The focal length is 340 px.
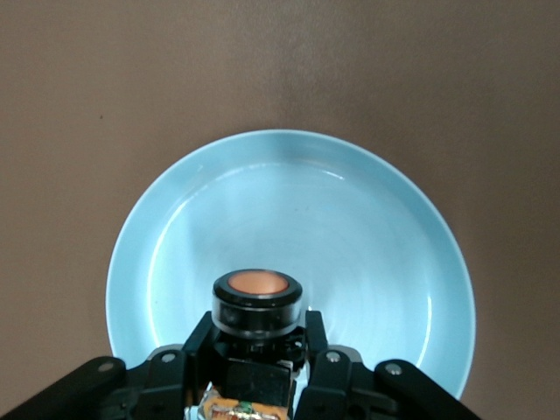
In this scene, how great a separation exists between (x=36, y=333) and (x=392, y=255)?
22.4 cm

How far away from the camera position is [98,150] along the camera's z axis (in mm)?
202

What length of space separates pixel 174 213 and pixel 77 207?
0.226 ft

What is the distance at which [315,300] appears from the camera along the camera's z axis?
181 mm

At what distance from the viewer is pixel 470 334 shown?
15.6cm

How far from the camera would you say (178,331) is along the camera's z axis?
0.629 feet

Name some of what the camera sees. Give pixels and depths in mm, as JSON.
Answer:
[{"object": "tiny black orange switch", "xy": [257, 306], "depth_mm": 119}]

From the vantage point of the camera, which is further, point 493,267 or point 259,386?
point 493,267

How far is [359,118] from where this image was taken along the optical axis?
0.581 feet

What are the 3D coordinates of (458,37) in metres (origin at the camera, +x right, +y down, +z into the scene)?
(0.087, -0.088, 0.168)

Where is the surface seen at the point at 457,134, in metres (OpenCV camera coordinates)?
(0.088, -0.040, 0.170)

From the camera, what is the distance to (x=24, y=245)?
0.21 metres

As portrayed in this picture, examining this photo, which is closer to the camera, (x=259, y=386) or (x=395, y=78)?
(x=259, y=386)

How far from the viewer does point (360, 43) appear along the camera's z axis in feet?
0.57

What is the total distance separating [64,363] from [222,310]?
0.519 feet

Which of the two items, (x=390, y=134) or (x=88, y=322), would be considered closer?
(x=390, y=134)

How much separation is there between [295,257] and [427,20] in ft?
0.45

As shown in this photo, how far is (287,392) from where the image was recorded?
0.12 metres
